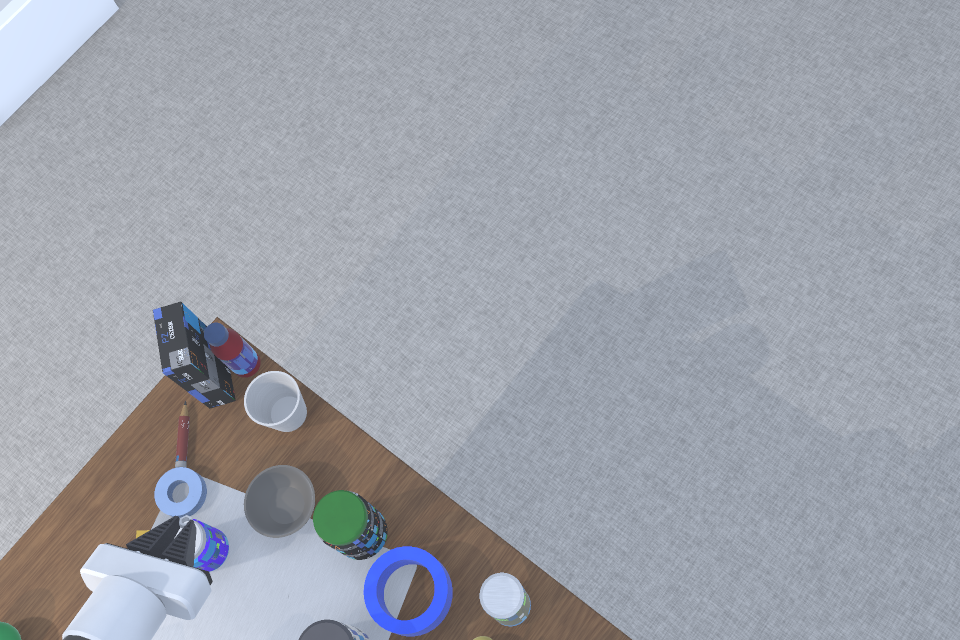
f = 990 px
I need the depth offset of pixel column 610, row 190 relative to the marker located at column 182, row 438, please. 0.80 meters.
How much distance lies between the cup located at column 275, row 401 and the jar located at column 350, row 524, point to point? 0.28 meters.
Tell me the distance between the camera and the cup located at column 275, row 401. 1.43 meters.
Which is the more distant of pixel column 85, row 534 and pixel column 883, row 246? Pixel column 883, row 246.
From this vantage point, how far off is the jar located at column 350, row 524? 1.23 meters.
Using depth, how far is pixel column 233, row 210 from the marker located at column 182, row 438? 1.00 meters.
